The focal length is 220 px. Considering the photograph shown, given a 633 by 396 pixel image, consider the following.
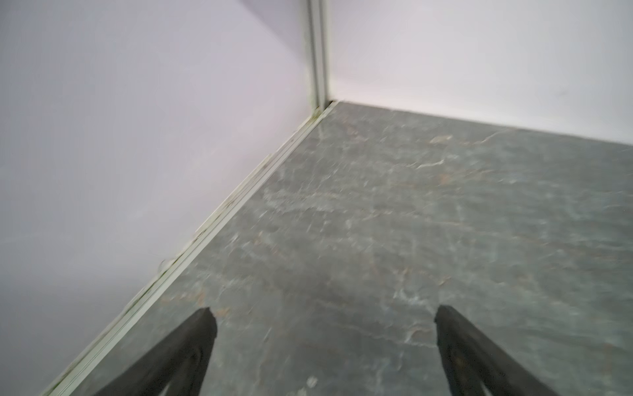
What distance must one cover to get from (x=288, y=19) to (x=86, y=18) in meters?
0.279

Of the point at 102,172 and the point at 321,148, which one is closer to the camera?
the point at 102,172

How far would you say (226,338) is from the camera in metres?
0.188

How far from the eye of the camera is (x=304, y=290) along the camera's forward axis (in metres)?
0.208

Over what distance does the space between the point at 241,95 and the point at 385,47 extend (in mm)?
265

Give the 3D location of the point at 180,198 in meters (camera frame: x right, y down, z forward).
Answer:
(-0.174, 0.004, 0.274)

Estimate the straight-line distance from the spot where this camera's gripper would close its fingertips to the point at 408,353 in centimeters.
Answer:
11.8

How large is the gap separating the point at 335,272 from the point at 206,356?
0.142m

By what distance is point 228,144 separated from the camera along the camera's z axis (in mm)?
322

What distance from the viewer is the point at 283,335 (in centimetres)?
18.5

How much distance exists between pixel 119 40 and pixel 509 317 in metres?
0.389

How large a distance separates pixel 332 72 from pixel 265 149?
21.6cm

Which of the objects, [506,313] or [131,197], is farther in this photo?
[131,197]

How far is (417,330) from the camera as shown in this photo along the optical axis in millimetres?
179

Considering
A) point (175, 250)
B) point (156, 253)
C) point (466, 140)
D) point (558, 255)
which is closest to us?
point (558, 255)

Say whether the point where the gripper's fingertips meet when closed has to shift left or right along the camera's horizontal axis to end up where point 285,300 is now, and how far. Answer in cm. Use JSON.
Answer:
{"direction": "left", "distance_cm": 3.2}

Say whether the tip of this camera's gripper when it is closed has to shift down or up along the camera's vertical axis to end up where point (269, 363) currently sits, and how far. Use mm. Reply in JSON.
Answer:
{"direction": "down", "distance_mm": 72}

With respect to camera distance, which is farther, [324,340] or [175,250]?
[175,250]

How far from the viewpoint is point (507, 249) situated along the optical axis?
0.216 m

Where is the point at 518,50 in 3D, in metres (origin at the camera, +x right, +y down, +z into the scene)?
(0.288, -0.196, 0.323)

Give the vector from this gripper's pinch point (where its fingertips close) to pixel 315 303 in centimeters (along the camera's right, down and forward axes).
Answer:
(-0.4, 4.0, 10.5)

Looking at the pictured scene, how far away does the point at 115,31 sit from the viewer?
0.186 metres

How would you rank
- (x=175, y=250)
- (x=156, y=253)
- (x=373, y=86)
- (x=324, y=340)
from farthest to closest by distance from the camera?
1. (x=373, y=86)
2. (x=175, y=250)
3. (x=156, y=253)
4. (x=324, y=340)

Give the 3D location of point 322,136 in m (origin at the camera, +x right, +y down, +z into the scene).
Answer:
(0.003, -0.095, 0.384)

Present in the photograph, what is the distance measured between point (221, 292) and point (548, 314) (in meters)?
0.280

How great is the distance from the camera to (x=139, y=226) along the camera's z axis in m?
0.238

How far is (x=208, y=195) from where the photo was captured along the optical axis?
1.019ft
